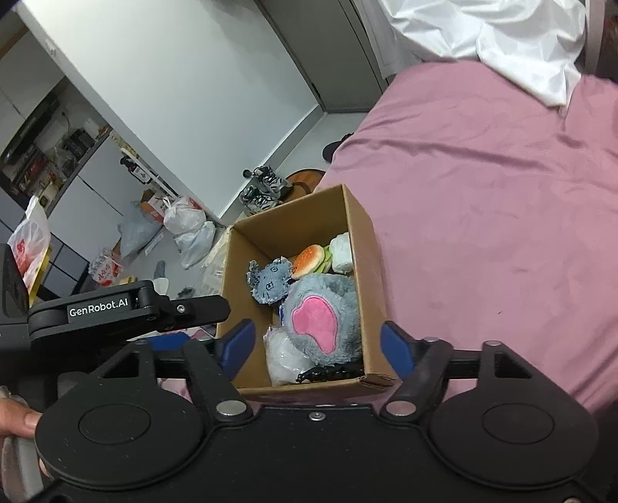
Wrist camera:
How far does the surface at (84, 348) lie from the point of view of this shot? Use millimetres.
107

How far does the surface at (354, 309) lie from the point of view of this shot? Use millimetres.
238

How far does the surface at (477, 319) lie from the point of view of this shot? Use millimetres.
237

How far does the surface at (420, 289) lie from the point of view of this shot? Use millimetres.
289

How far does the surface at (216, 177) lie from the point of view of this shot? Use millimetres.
1274

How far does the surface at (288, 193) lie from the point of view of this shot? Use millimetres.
1277

